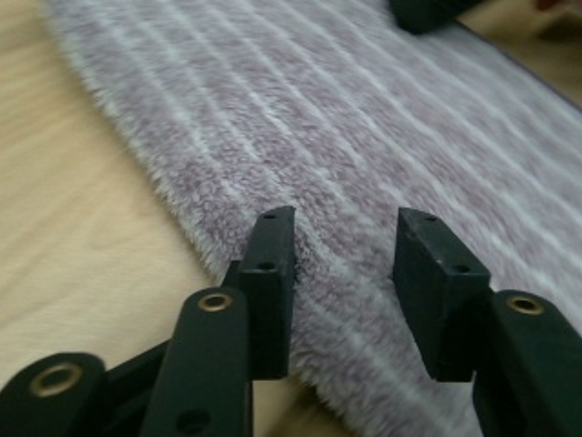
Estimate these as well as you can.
[INFO] camera-to-pixel (555, 182) distance: 13.7 centimeters
[INFO] d_depth(pixel (257, 124), pixel (382, 328)): 3.4 centimeters
[INFO] measured distance pixel (555, 182) to pixel (164, 122): 13.5 centimeters
[INFO] pixel (166, 290) distance from lens: 11.0 centimeters
[INFO] camera proximity pixel (437, 104) vs pixel (110, 235): pixel (110, 235)
[INFO] depth of pixel (164, 122): 11.8 centimeters
